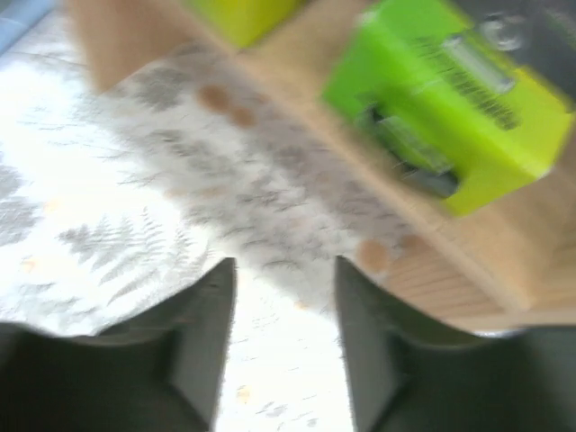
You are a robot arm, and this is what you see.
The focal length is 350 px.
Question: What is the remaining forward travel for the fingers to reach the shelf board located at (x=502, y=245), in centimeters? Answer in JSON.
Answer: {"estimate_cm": 2.9}

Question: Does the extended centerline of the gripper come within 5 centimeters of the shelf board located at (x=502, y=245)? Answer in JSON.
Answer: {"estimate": false}

